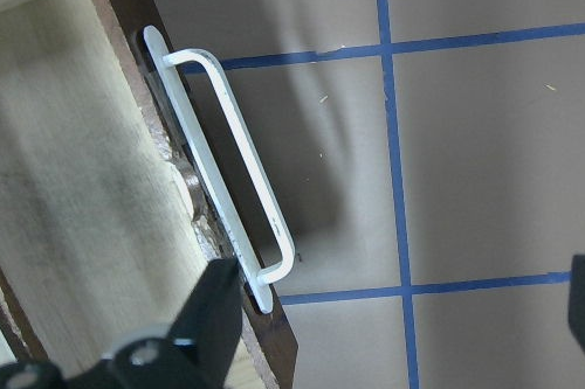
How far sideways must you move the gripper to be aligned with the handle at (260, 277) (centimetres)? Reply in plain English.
Roughly 9 centimeters left for the handle at (260, 277).
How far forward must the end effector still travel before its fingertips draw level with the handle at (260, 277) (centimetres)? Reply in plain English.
Still 19 centimeters.
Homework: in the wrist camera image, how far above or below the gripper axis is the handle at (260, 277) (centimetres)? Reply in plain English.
You need 10 centimeters down.
